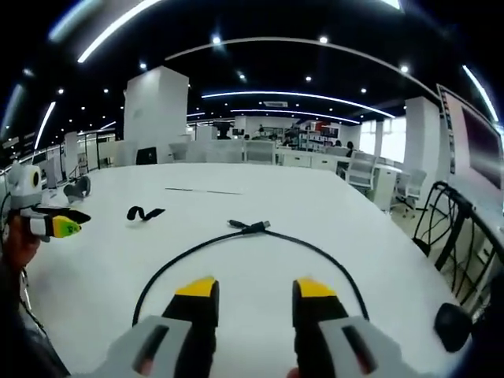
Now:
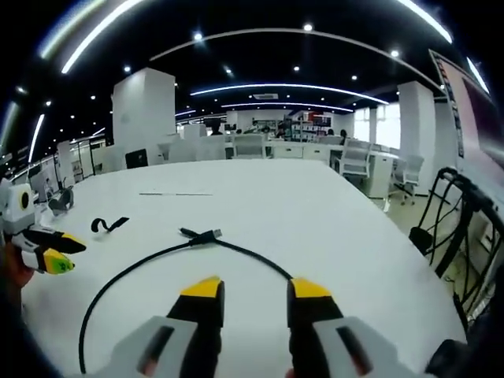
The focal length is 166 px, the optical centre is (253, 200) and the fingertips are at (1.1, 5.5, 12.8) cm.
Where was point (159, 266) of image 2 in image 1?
[209, 254]
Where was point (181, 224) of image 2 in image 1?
[222, 217]
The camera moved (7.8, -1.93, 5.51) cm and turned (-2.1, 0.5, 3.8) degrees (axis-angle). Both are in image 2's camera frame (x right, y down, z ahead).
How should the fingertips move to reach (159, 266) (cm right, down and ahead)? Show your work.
Same point in image 1: (209, 254)
Lens distortion: too large to triangulate
Depth by eye ≈ 19.5 cm
Right of the camera ≈ -13.4 cm
Down from the camera ≈ 9.4 cm
From the fingertips = (right, down, depth) - fingertips = (-13.4, 9.4, 19.5) - (1.1, 5.5, 12.8) = (-14.5, 3.9, 6.7) cm
If I closed now, would that point be between the fingertips? no
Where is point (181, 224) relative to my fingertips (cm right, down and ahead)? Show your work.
Same point in image 1: (222, 217)
Lens distortion: too large to triangulate
Depth by eye ≈ 30.6 cm
Right of the camera ≈ -14.4 cm
Down from the camera ≈ 4.7 cm
From the fingertips = (right, down, depth) - fingertips = (-14.4, 4.7, 30.6) - (1.1, 5.5, 12.8) = (-15.5, -0.8, 17.8) cm
If I closed now, would that point be between the fingertips? no
